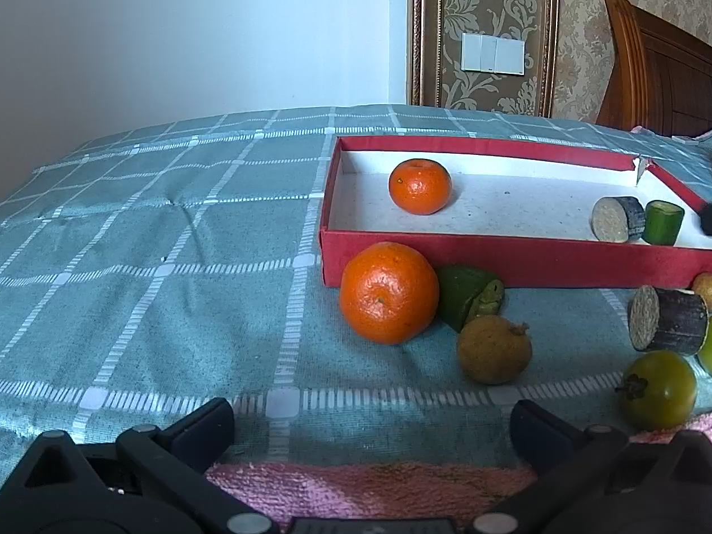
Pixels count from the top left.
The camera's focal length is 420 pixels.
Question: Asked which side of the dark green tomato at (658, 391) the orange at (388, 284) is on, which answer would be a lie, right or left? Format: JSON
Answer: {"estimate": "right"}

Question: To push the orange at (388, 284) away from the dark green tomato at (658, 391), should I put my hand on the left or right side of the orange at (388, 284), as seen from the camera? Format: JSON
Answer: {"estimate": "right"}

